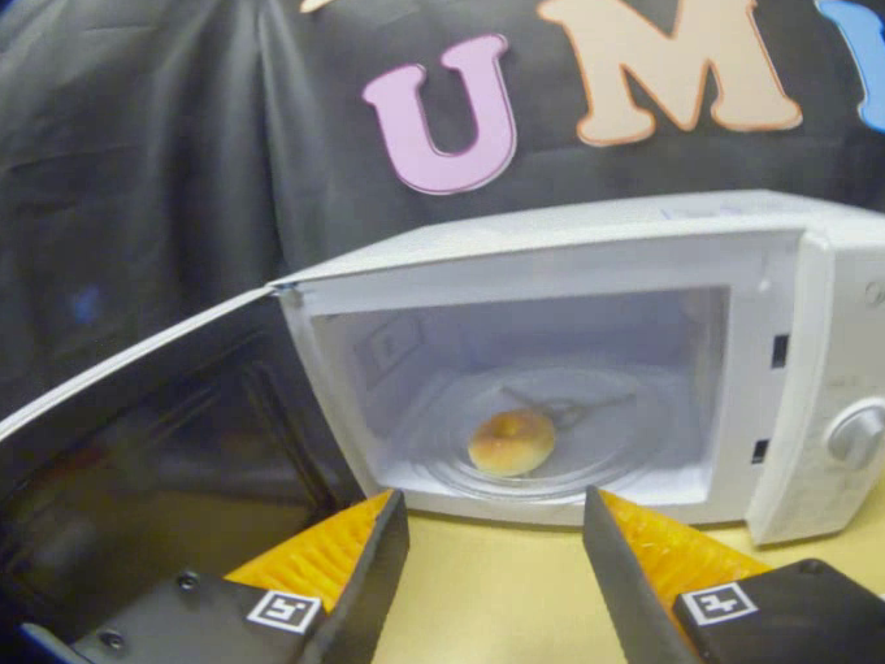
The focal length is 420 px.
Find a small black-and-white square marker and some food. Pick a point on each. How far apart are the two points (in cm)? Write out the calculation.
Small black-and-white square marker: pixel (283, 610), depth ≈ 5.9 cm
Food: pixel (511, 442), depth ≈ 33.6 cm
Offset across the image ≈ 7.4 cm
Depth offset = 33.6 − 5.9 = 27.7 cm
Straight-line distance = √(offset across the image² + depth offset²) = √(7.4² + 27.7²) = 28.7 cm
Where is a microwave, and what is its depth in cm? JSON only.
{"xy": [621, 274], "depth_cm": 21.4}
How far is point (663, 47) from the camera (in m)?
0.487
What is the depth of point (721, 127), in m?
0.516
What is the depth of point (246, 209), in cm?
76.4
